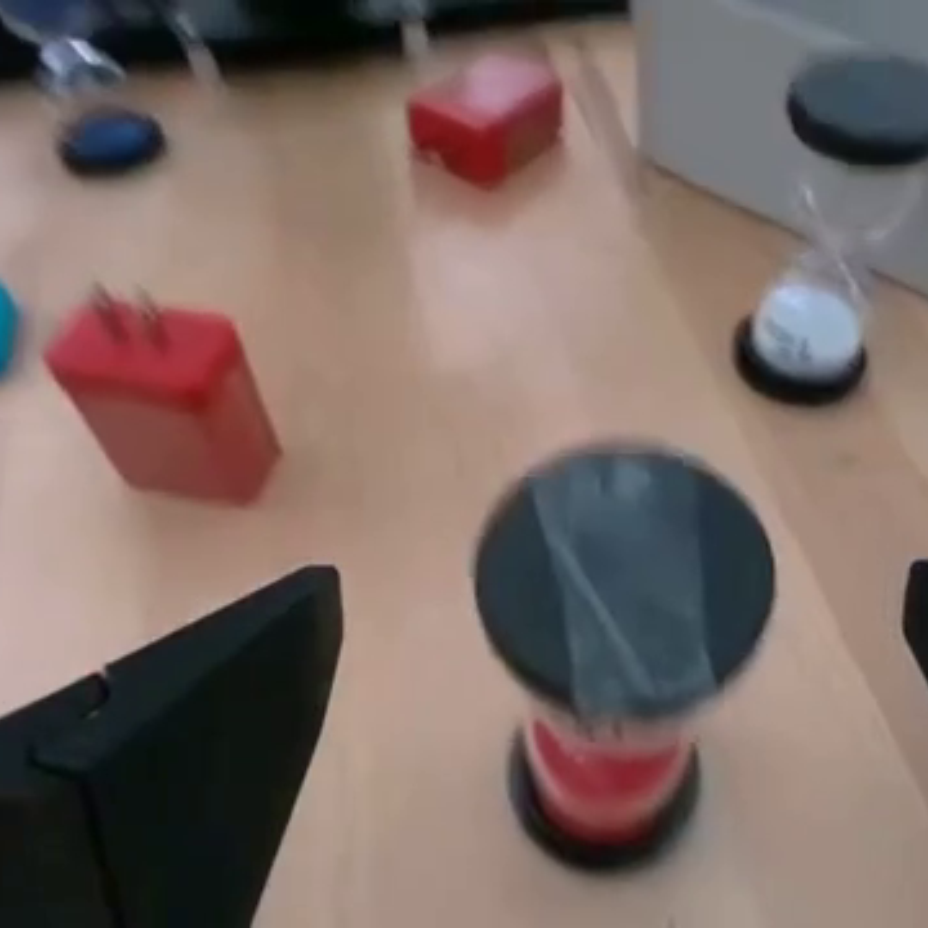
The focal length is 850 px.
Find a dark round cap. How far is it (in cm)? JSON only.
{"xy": [877, 106], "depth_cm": 21.7}
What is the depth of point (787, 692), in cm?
22.2
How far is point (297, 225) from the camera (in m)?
0.348
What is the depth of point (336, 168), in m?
0.374
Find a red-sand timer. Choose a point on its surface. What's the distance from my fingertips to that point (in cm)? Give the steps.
Where the fingertips would meet: pixel (637, 605), depth ~ 10.9 cm
Red-sand timer: pixel (625, 589), depth ~ 12.6 cm
Forward = object depth - fingertip depth = 12.6 - 10.9 = 1.7 cm
Right of the fingertips ~ 0.0 cm
Down from the fingertips ~ 0.1 cm
Distance = sqrt(forward**2 + right**2 + down**2) = sqrt(1.7**2 + 0.0**2 + 0.1**2) = 1.7 cm
